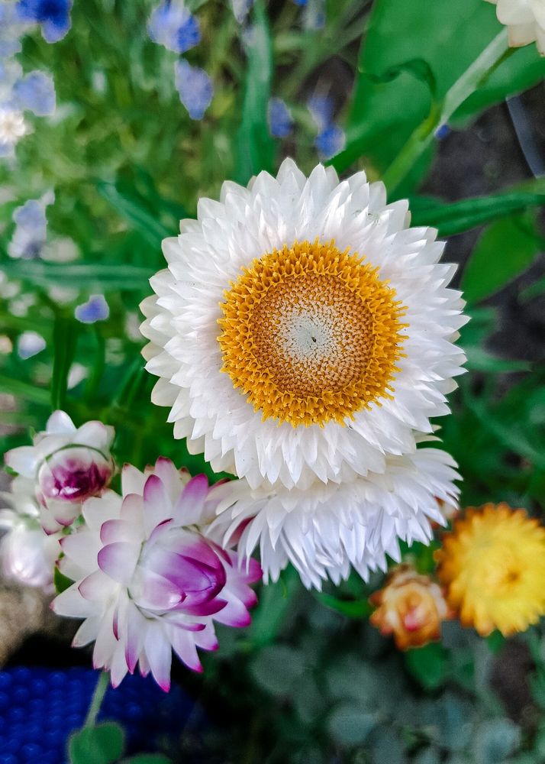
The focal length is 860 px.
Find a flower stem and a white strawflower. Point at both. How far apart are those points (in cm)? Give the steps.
Flower stem: at (448, 108), depth ≈ 15.4 cm
White strawflower: at (301, 329), depth ≈ 15.1 cm
Offset in the image plane ≈ 4.8 cm
Depth offset = 15.4 − 15.1 = 0.3 cm
Straight-line distance = √(offset in the image plane² + depth offset²) = √(4.8² + 0.3²) = 4.8 cm
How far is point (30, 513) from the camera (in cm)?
15.7
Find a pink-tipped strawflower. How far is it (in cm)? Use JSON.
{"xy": [153, 574], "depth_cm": 14.1}
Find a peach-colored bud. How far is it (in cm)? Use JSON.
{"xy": [409, 608], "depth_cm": 17.4}
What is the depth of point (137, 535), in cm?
14.1
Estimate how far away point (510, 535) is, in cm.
17.8
